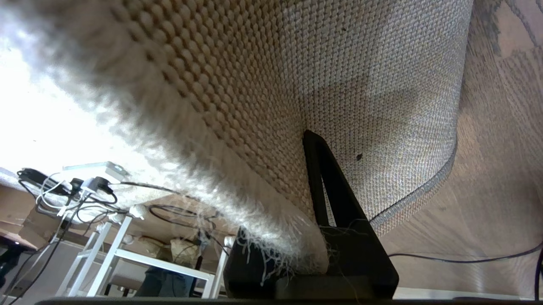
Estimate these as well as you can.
> Quick one: depth of the surface at (57, 173)? Use cm. Digits only.
118.3
> The surface at (488, 240) or the surface at (513, 135): which one is nearer the camera?
surface at (513, 135)
> Distance of the surface at (457, 231) from the lens? Use cm. Digits only.
68.9
> Is it the surface at (523, 36) or the surface at (37, 167) that's farther from the camera?
surface at (37, 167)
> What depth does the camera see the surface at (493, 119) at? Use cm. Digits only.
34.3
